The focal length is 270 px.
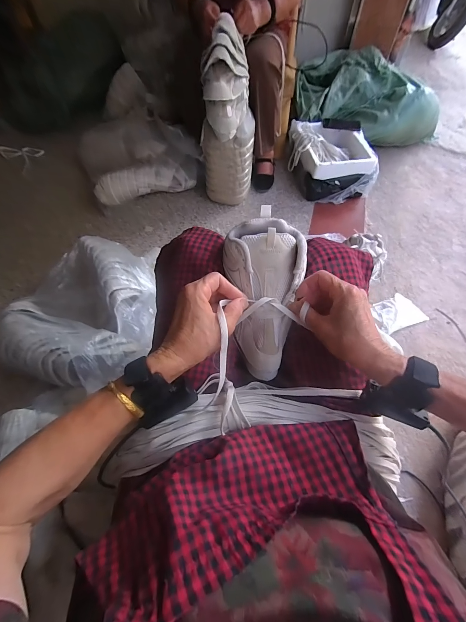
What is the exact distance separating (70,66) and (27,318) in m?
1.45

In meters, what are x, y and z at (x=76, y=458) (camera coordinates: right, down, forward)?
(-0.146, 0.137, 0.251)

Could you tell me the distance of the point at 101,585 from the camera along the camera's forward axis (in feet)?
0.65

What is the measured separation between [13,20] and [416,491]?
284.2 centimetres

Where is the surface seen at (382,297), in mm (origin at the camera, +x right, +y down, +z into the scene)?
(531, -48, 961)

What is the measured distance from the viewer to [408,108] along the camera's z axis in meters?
1.17

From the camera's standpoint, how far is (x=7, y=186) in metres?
1.25

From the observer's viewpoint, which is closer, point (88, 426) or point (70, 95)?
point (88, 426)

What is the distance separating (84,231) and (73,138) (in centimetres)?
64.3

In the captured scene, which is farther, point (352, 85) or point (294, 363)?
point (352, 85)

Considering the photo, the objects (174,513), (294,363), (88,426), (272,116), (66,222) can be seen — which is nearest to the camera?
(174,513)

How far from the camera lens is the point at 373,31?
137.9cm

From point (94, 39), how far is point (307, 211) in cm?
138.3

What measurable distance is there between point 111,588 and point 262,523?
115mm

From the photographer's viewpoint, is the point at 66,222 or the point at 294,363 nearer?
the point at 294,363

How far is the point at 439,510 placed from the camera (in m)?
0.63

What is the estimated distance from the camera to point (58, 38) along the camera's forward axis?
1.36 meters

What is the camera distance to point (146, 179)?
1.12 meters

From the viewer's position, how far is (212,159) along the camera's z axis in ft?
3.32

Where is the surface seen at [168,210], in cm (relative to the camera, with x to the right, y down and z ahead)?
(-27.6, -42.8, 115.7)

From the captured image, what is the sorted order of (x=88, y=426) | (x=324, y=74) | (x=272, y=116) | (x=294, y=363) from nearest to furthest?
(x=88, y=426), (x=294, y=363), (x=272, y=116), (x=324, y=74)

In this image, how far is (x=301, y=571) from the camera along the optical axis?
7.27 inches

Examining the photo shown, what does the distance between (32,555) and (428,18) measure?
2.48 meters
